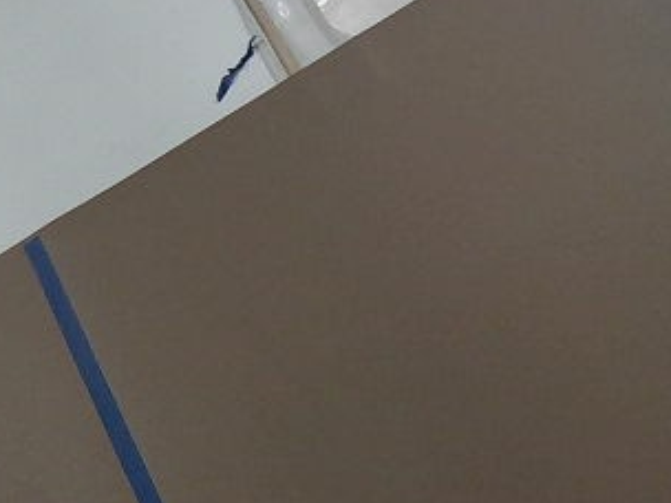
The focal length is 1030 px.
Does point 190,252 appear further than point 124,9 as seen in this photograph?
No

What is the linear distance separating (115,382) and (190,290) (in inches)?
2.30

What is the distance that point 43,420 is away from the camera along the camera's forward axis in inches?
20.96

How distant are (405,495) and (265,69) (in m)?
0.357

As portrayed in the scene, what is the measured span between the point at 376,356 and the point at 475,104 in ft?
0.487

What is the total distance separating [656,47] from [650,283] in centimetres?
13.7

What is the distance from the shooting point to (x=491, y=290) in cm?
49.8

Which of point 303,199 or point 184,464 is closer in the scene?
point 184,464

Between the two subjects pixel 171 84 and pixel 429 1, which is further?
pixel 171 84

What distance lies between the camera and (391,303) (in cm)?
50.9

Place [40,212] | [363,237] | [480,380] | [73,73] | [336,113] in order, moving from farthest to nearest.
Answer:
[73,73] → [40,212] → [336,113] → [363,237] → [480,380]

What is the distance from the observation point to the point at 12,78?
780 millimetres

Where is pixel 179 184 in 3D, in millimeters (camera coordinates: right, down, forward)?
(-85, -37, 573)

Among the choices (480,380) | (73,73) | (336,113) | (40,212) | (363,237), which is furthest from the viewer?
(73,73)

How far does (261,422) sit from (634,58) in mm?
270

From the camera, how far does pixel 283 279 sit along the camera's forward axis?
20.92 inches

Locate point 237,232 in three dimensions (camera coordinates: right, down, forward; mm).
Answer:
(-51, -10, 550)

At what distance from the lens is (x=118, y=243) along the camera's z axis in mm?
567

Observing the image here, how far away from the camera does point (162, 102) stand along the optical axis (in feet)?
2.405

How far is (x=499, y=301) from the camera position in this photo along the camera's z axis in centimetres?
49.5

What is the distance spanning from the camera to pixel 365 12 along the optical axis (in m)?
0.721

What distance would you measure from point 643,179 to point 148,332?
0.861 ft

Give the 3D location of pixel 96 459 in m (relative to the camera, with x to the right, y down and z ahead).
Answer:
(-0.115, 0.100, 0.515)
